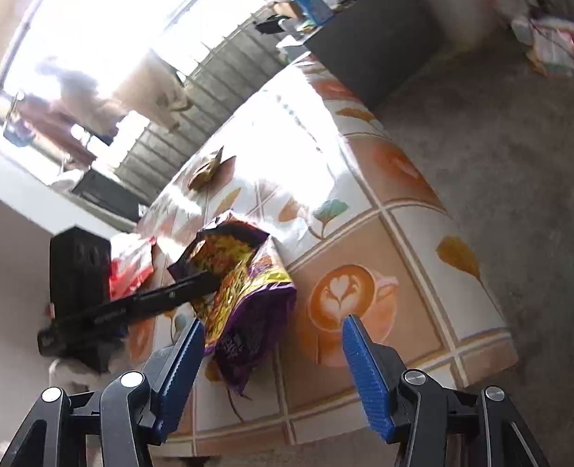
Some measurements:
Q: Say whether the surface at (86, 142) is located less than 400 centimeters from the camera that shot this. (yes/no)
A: yes
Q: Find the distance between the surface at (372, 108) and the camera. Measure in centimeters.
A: 105.6
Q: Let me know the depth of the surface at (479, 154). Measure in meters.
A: 0.648
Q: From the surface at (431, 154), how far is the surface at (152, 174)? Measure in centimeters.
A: 246.7
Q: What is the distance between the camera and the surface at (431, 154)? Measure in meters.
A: 0.769
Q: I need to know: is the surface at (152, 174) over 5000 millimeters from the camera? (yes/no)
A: no
